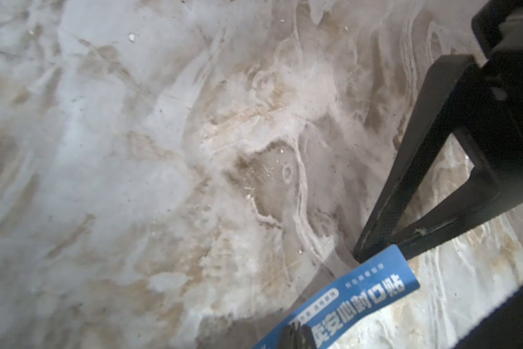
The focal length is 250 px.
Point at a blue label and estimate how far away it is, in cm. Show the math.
Position in the image: (382, 281)
Endpoints: (304, 303), (333, 342)
Size in the image = √((333 − 304)² + (342 − 303)²) = 49 px
Actual size ≈ 1.8 cm
Depth = focal length × actual size / size in the image = 250 × 1.8 / 49 = 9.2 cm
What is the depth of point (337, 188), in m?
0.12
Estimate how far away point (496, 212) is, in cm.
10.3
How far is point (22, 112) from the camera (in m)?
0.10
